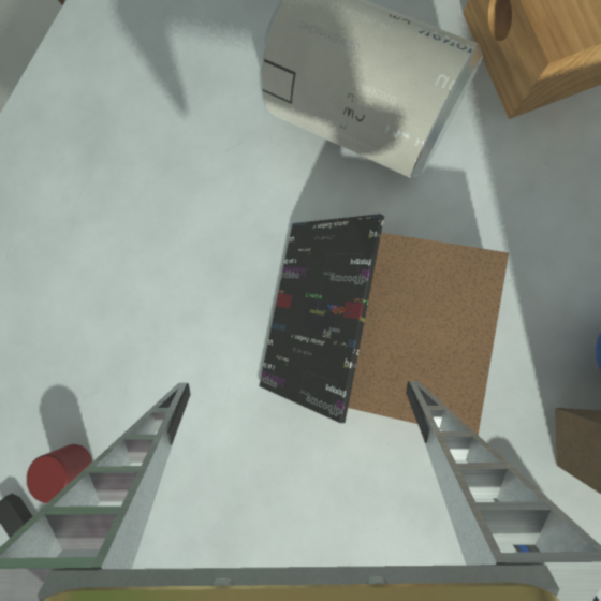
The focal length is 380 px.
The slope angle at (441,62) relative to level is 3°.
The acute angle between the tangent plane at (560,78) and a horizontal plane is 90°.
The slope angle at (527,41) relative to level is 90°.
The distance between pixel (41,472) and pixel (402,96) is 31 cm.
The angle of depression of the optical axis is 81°.
